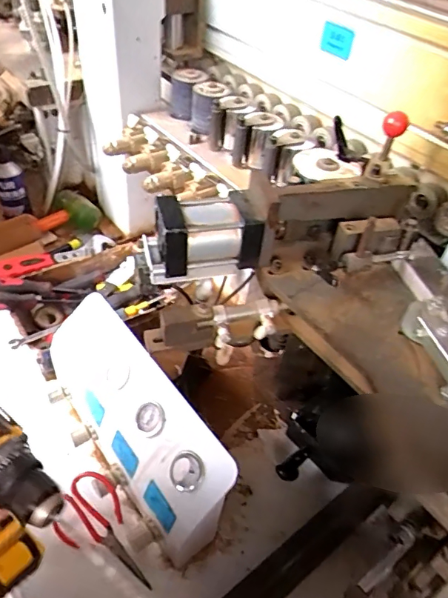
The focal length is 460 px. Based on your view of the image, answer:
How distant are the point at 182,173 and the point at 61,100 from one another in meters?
0.365

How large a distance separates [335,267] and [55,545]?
0.517 metres

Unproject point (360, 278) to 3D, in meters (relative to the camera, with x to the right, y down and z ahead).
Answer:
(0.173, -0.025, 0.585)

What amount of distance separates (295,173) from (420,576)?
20.34 inches

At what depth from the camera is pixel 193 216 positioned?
0.562 metres

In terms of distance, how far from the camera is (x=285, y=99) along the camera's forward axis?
81.5cm

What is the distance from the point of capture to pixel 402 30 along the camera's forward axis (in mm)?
618

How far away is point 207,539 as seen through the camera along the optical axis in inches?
25.60

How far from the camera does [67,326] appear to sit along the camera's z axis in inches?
29.81

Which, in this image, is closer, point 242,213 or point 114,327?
point 242,213

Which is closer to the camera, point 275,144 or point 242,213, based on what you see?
point 242,213

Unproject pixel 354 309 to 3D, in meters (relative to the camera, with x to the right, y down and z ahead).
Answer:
(0.159, 0.013, 0.564)

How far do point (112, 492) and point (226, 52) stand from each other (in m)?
0.778

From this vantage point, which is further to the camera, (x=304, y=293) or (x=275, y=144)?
(x=275, y=144)

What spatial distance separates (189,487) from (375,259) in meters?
0.367

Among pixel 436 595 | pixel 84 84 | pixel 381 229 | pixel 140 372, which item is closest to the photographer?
pixel 436 595

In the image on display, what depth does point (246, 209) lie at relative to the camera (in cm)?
57.6

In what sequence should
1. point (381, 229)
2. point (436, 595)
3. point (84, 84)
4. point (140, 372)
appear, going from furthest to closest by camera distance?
point (84, 84)
point (140, 372)
point (381, 229)
point (436, 595)

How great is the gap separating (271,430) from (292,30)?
0.656 m

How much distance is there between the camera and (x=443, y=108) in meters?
0.644

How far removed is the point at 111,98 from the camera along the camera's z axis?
89.9 cm

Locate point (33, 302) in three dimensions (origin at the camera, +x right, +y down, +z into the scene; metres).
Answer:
(-0.348, 0.007, 0.849)

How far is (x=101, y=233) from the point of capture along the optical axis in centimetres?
108.4
